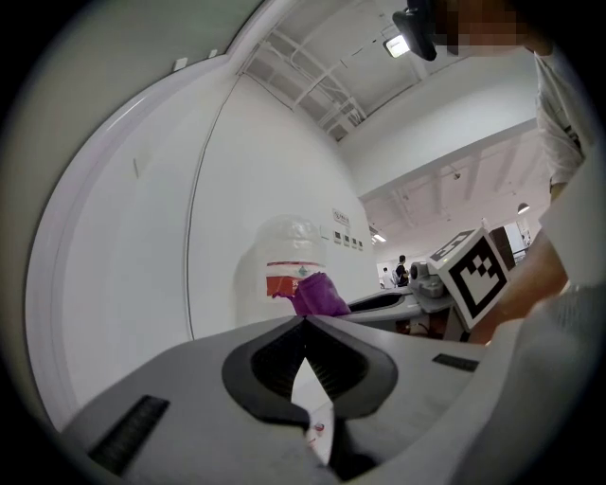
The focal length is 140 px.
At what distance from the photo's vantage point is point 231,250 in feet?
1.730

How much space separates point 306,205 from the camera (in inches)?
36.92

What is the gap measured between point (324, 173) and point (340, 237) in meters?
0.640

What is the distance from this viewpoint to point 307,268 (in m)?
0.436

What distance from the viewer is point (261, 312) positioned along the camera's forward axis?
0.531 m

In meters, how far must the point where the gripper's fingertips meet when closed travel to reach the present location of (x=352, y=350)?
0.054

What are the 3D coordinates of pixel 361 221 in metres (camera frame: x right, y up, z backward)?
(0.662, 0.240, -1.561)

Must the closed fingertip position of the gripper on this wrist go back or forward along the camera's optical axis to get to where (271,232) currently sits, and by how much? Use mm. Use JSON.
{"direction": "forward", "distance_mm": 352}

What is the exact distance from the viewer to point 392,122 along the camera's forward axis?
143.2 cm

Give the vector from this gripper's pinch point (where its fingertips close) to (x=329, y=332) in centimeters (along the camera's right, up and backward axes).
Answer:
(0.8, -0.2, 3.2)

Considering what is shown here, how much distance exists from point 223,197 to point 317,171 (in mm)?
915

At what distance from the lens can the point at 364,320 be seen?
0.424 feet

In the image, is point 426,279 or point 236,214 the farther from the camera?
point 236,214

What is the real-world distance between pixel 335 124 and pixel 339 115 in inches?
6.10

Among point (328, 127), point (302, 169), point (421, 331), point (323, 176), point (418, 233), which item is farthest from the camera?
point (418, 233)

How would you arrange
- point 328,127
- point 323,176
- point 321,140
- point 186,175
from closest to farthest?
point 186,175 → point 323,176 → point 321,140 → point 328,127

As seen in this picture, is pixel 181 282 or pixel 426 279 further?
pixel 181 282

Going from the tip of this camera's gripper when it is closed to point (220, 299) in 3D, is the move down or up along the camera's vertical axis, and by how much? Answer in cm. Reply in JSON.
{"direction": "down", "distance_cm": 15.1}

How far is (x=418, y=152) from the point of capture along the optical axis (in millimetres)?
1202

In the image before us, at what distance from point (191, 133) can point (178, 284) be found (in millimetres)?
689

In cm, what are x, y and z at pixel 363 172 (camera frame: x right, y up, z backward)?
(80.8, 93.7, -174.2)

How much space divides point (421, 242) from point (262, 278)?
6566 mm

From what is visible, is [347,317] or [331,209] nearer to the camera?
[347,317]

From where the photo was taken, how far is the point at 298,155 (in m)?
1.073

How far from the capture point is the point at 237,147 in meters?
0.671

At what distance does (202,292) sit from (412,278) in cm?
55.8

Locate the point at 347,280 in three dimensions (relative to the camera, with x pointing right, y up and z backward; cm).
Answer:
(33.5, -29.2, -102.7)
